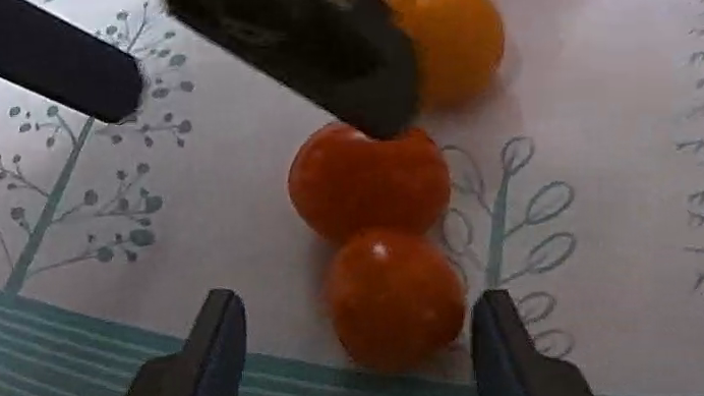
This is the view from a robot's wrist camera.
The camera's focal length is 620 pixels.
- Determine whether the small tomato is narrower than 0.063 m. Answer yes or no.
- Yes.
